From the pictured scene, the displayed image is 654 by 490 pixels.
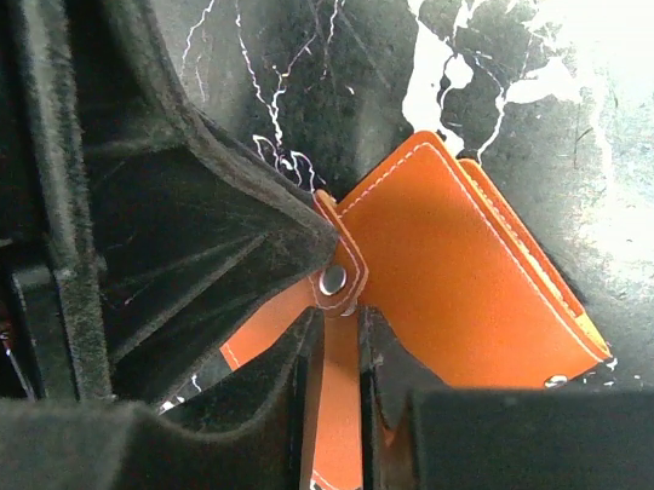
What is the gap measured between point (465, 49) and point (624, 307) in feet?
0.295

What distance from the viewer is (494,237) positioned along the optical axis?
0.140 metres

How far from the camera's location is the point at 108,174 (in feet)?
0.275

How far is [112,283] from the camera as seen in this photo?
0.321ft

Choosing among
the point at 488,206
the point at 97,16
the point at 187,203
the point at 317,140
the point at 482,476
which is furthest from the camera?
the point at 317,140

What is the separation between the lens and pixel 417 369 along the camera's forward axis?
0.093 metres

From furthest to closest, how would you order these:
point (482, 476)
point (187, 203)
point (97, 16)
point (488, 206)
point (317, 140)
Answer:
point (317, 140) > point (488, 206) > point (187, 203) > point (97, 16) > point (482, 476)

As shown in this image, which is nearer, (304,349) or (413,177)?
(304,349)

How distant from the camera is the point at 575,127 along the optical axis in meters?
0.138

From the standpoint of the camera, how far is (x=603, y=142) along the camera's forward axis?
13.7 centimetres

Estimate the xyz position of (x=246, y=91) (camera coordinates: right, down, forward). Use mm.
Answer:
(-24, -47, 164)

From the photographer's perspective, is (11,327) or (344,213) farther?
(344,213)

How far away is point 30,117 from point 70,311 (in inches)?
1.15

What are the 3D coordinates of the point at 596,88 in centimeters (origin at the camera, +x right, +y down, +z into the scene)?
(7.1, -4.1, 13.4)

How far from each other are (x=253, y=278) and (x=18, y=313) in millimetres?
64

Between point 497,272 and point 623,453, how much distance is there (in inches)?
4.56

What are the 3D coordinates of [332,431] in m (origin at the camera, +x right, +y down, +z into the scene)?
(0.002, 0.062, 0.173)

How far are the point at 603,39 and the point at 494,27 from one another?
0.091 ft

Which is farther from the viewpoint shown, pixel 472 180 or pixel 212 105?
pixel 212 105

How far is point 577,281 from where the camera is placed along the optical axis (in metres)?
0.153

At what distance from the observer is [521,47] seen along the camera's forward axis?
136mm

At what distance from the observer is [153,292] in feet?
0.338

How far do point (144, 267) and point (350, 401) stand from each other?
0.297 ft
